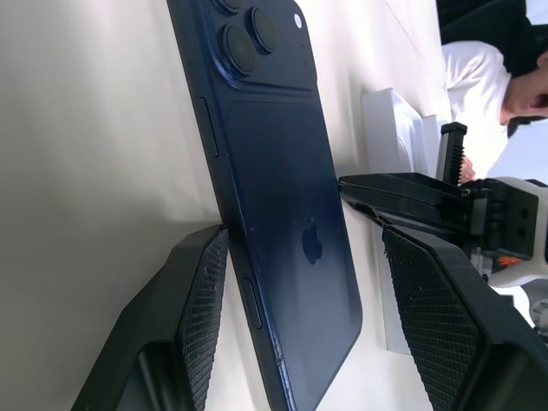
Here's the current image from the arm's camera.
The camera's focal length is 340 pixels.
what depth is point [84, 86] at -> That's 7.4 cm.
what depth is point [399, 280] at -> That's 9.2 cm.
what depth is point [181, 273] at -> That's 7.4 cm.
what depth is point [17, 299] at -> That's 6.1 cm.
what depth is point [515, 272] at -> That's 16.9 cm.
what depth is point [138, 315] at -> That's 6.5 cm.
